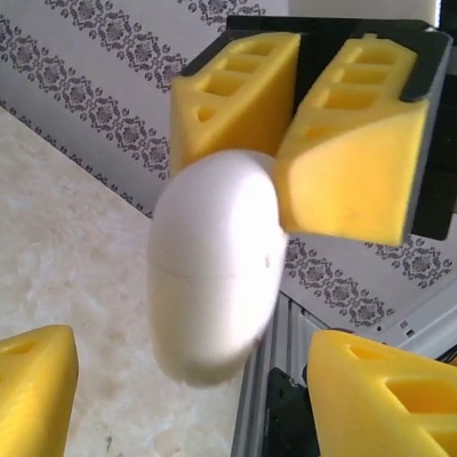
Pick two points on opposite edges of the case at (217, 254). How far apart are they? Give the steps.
Physical span ≈ 4.3 cm
Edge pixels: (217, 153), (217, 383)
Apparent span = 383 - 153 = 230 px
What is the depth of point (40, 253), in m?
0.549
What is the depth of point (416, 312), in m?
0.455
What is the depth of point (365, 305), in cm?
81.3
